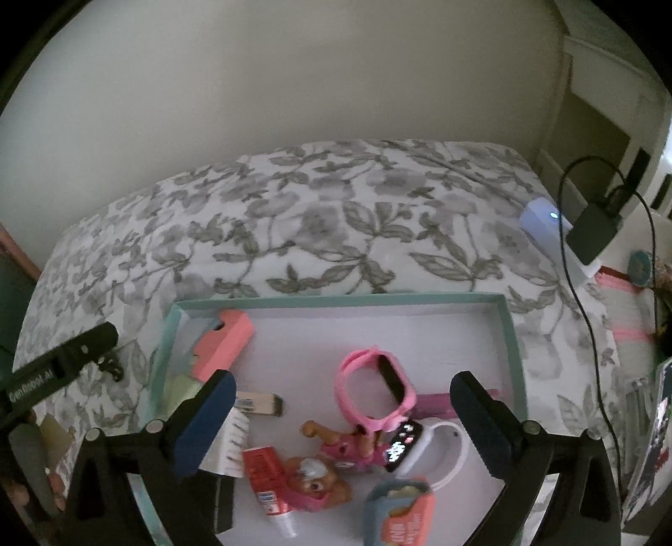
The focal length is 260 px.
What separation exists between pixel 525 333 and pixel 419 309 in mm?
106

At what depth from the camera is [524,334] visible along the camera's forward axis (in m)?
0.188

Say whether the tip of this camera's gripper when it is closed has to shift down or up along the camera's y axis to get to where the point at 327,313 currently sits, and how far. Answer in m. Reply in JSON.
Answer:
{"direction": "up", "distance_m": 0.023}

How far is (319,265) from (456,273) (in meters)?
0.130

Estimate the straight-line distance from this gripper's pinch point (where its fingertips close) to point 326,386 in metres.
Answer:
0.067

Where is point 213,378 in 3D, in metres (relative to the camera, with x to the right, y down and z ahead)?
(-0.051, 0.033, 0.092)

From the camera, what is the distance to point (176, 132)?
35.5 cm

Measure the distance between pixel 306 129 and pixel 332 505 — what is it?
50.4 cm

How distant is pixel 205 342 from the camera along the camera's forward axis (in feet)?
0.600

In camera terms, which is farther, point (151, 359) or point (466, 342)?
point (151, 359)

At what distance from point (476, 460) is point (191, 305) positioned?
27.2 cm

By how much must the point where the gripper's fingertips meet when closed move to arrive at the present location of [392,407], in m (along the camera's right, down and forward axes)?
(0.036, 0.044, 0.045)

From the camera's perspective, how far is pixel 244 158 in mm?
376

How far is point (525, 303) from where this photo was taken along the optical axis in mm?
202

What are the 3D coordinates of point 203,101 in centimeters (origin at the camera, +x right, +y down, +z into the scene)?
(-24.5, -34.9, 31.5)

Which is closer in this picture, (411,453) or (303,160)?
(411,453)

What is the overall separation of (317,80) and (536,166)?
46.0cm

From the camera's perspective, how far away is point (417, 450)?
0.416ft

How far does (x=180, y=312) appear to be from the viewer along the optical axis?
21.4 cm

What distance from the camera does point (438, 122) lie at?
0.362 m

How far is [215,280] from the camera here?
245mm

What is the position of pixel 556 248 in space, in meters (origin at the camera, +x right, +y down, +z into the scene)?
(0.241, -0.053, 0.210)

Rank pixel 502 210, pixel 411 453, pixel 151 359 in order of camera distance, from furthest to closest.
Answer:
pixel 502 210
pixel 151 359
pixel 411 453

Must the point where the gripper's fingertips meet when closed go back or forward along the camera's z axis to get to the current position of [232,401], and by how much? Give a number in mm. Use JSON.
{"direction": "back", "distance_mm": 32}

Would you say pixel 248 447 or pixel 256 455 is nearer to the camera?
pixel 256 455

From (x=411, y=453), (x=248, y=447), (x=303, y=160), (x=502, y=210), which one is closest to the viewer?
(x=411, y=453)

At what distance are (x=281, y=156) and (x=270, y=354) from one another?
1.021 feet
